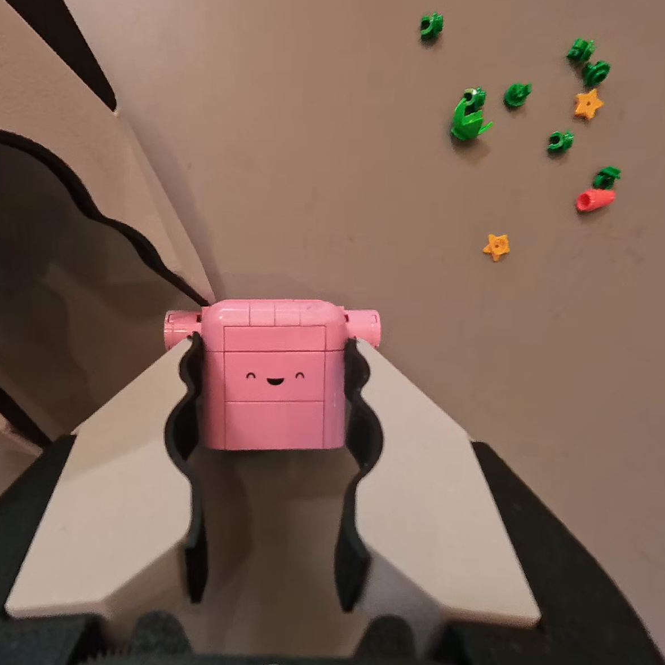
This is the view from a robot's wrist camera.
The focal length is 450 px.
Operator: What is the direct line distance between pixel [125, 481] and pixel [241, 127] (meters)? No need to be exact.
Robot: ~0.15 meters
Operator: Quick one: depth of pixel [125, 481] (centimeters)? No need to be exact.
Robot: ~7 centimeters
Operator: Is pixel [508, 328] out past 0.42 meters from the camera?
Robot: no
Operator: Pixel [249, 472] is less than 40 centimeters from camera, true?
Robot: yes
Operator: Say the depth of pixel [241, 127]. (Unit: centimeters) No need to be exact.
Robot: ~18 centimeters
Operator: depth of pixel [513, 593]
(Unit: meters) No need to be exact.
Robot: ~0.06 meters
